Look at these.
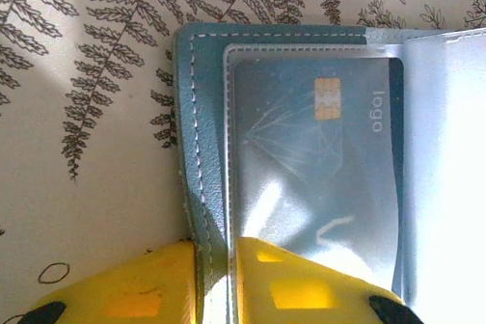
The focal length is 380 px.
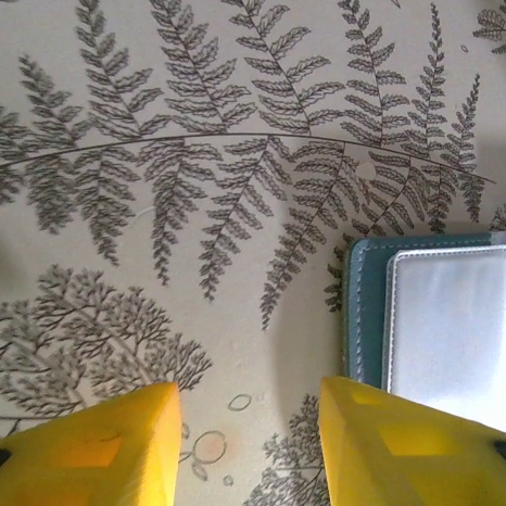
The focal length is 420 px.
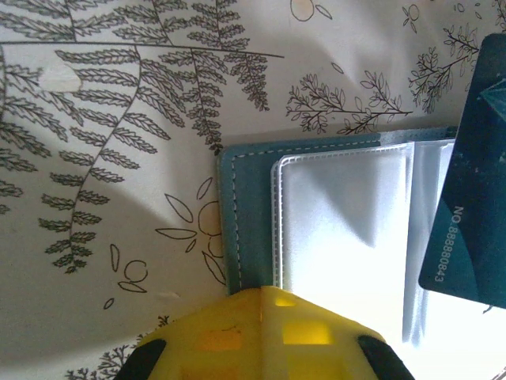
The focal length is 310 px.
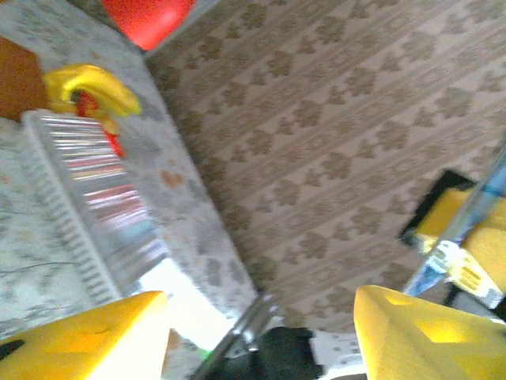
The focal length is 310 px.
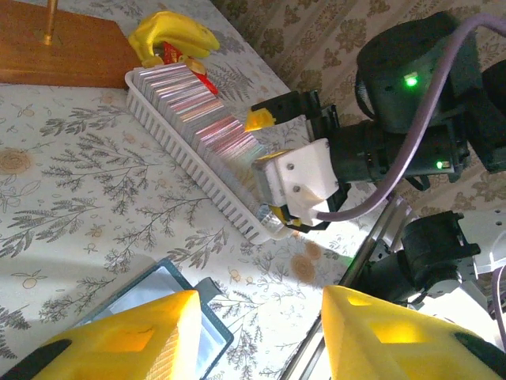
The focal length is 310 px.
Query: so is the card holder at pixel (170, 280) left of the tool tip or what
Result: Yes.
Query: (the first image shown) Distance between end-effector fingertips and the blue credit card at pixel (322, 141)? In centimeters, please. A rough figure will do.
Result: ~4 cm.
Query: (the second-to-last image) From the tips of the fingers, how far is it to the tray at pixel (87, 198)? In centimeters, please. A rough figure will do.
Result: ~30 cm.
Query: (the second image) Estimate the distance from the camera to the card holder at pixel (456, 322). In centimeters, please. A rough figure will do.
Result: ~13 cm.
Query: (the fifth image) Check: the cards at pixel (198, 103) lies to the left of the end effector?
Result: Yes.
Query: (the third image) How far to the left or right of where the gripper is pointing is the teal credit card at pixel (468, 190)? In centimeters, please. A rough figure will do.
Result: Right by 7 cm.
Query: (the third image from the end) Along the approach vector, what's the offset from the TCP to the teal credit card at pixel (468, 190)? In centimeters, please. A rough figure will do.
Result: ~2 cm.
